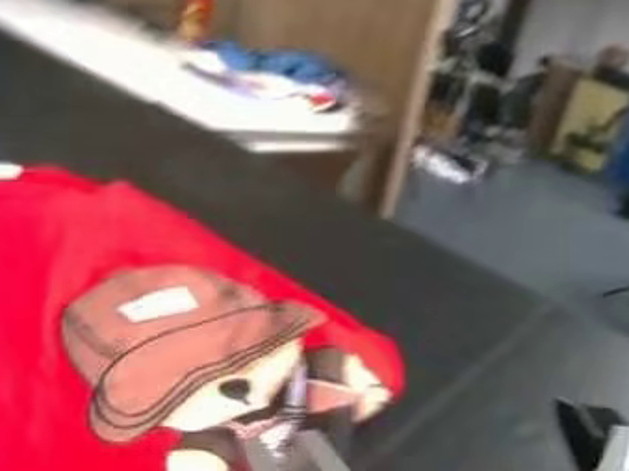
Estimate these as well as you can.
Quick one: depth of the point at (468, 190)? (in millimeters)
3702 millimeters
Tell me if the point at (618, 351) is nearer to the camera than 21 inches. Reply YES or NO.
YES
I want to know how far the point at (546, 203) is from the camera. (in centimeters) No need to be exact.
390 centimeters
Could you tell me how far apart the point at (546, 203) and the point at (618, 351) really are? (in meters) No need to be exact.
3.73 meters
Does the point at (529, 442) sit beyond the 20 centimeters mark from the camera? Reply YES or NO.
YES
